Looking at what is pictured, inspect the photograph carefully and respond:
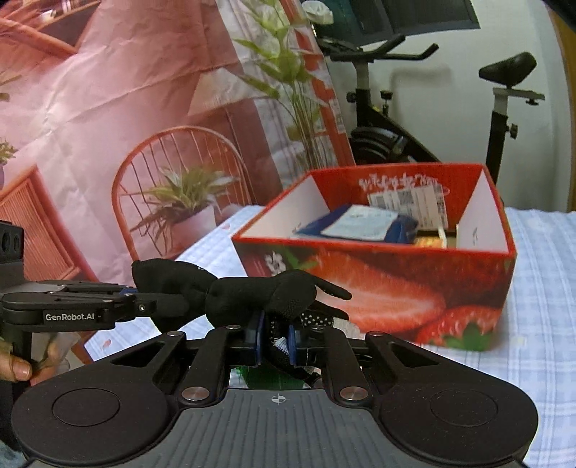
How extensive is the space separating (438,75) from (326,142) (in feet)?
2.159

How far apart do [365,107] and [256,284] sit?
1113mm

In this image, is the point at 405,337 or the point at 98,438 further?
the point at 405,337

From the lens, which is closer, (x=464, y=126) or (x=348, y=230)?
(x=348, y=230)

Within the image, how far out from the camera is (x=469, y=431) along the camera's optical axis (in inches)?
1.37

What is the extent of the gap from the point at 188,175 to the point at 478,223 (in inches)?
26.66

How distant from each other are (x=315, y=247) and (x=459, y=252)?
0.134m

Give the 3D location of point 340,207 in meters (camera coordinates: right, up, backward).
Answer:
(0.107, 0.076, -0.440)

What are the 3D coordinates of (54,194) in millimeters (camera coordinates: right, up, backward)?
(-540, 141, -482)

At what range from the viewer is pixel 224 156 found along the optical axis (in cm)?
74.6

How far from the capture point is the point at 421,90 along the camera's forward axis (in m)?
0.954

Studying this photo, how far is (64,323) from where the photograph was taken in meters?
0.116

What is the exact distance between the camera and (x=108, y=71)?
1.540 ft

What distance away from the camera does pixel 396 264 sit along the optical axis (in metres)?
0.215

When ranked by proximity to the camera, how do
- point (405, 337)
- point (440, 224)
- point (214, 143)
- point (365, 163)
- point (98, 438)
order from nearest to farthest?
point (98, 438), point (405, 337), point (440, 224), point (214, 143), point (365, 163)

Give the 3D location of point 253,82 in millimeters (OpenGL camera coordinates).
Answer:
(-70, 539, -732)

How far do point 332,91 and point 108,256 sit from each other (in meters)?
0.982

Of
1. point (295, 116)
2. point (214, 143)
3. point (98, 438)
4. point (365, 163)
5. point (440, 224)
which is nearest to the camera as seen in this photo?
point (98, 438)

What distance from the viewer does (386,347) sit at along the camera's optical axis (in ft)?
0.248

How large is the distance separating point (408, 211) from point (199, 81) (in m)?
0.644

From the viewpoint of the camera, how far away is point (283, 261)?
0.969 feet

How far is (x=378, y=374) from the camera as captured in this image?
0.069 m

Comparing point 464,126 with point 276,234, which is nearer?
point 276,234
